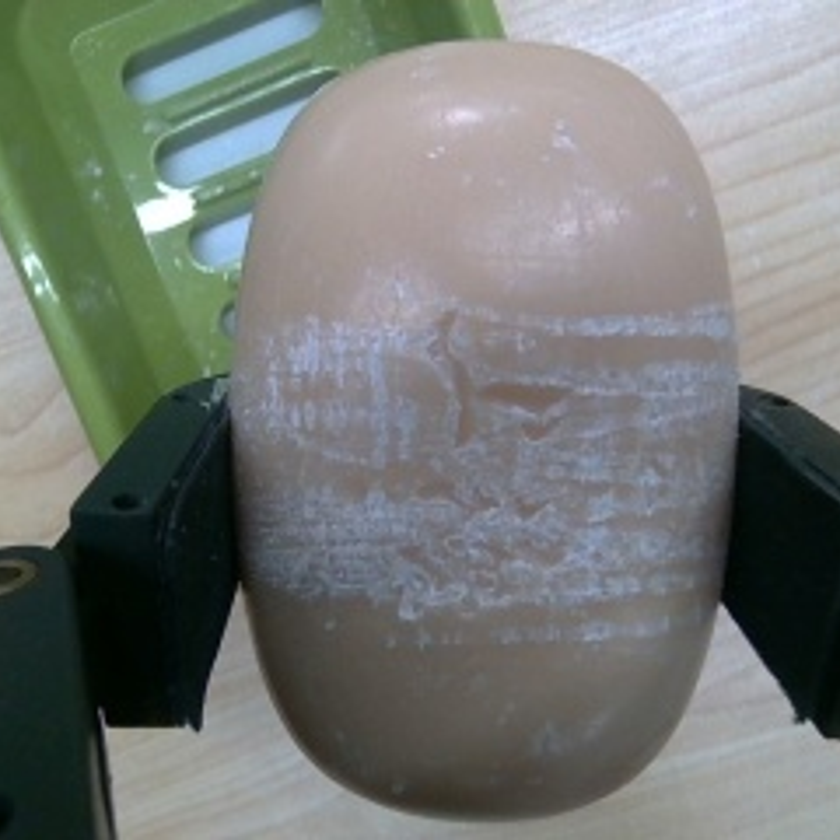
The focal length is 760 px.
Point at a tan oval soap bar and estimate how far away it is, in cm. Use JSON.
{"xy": [488, 372], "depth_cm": 6.3}
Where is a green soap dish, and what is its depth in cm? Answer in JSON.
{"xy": [120, 99], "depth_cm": 15.5}
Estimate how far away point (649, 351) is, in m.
0.064
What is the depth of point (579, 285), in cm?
6.2
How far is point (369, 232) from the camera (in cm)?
6.3
